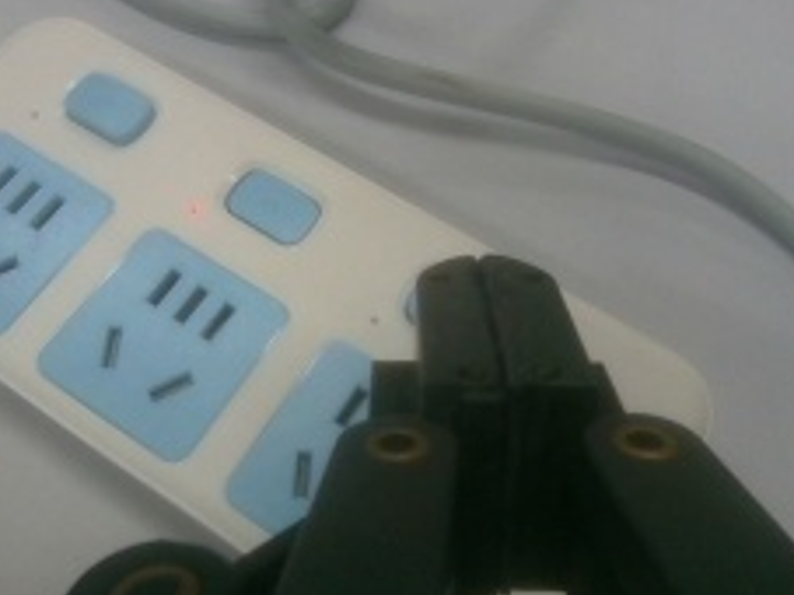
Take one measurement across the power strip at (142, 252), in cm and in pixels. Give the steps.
Real size ≈ 6.9 cm
Endpoints: (36, 404), (241, 112)
Apparent size = √((241 − 36)² + (404 − 112)²) = 357 px
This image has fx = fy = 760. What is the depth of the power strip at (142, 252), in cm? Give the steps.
Depth = focal length × real size ÷ apparent size = 760 × 6.9 ÷ 357 = 14.7 cm
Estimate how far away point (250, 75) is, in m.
0.200
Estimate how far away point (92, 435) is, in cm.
13.1
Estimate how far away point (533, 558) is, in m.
0.080
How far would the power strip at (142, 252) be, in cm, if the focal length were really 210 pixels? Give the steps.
Depth = focal length × real size ÷ apparent size = 210 × 6.9 ÷ 357 = 4.1 cm
